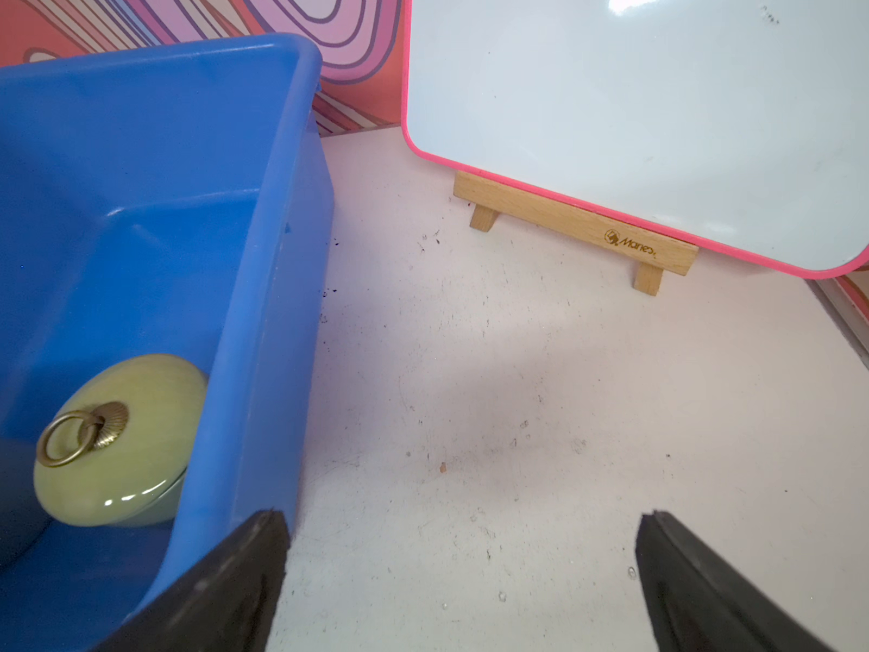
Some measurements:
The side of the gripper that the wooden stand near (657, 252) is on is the right.
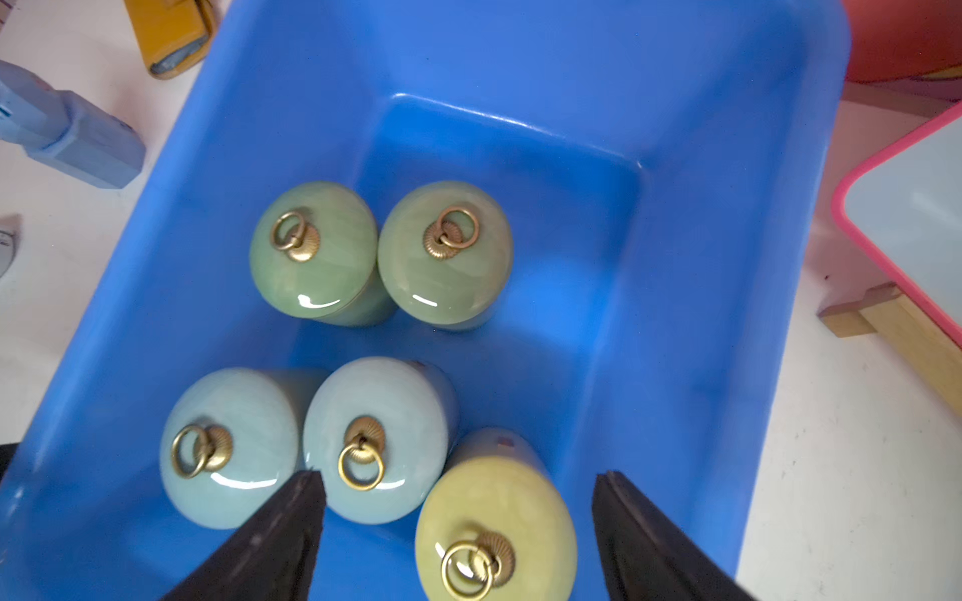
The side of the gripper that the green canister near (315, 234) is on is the left.
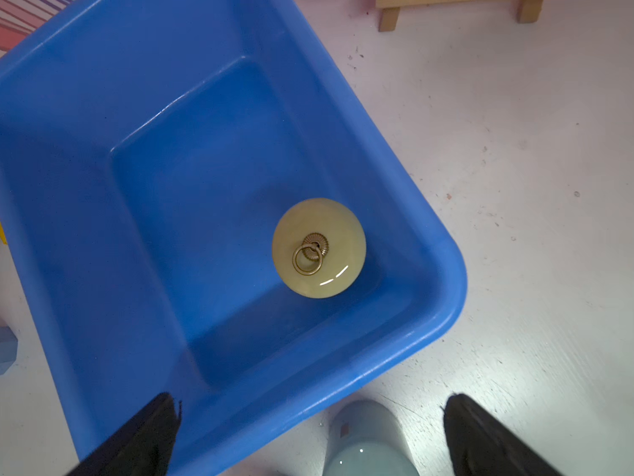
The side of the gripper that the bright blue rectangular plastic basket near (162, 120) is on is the left.
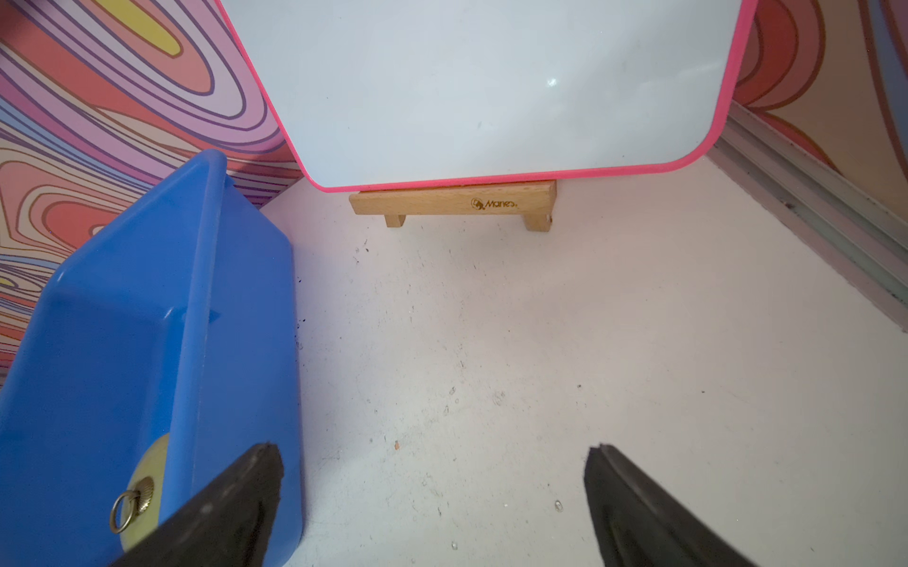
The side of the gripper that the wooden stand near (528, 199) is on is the right.
